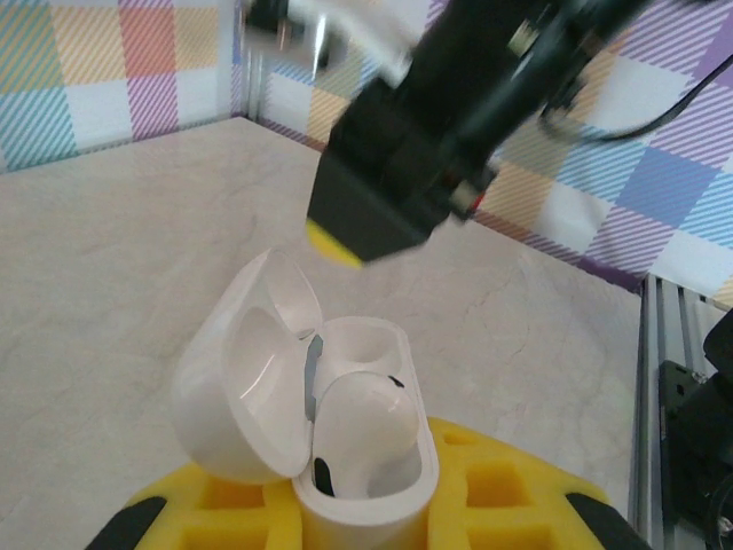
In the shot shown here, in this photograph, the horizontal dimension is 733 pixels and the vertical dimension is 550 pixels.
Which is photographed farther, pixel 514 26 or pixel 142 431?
pixel 142 431

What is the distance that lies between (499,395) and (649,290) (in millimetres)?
359

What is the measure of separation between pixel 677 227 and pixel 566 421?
390 millimetres

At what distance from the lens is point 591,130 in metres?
0.615

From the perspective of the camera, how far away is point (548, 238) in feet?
2.319

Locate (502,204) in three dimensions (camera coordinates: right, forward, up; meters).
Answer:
(0.228, 0.721, 0.116)

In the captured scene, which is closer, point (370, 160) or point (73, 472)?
point (370, 160)

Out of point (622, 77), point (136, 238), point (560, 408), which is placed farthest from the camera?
point (622, 77)

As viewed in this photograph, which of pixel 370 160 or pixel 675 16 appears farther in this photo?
pixel 675 16

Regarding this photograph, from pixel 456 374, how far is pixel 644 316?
1.027ft

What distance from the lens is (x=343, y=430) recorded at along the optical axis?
60 millimetres

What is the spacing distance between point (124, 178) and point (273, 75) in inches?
15.09

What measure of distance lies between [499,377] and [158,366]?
29.8cm

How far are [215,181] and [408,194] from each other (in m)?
0.477

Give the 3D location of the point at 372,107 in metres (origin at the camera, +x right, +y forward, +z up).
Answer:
(0.005, 0.163, 0.061)

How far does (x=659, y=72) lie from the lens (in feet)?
1.811

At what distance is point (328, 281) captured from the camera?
482 mm

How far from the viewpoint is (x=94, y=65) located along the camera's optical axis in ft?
1.885

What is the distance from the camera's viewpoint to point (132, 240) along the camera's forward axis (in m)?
0.468

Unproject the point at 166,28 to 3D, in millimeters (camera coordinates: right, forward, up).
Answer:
(-279, 642, 358)

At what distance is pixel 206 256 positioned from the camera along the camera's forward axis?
0.473 metres

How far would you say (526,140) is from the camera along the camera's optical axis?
661 mm

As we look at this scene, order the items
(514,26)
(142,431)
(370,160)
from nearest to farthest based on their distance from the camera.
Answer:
(514,26)
(370,160)
(142,431)
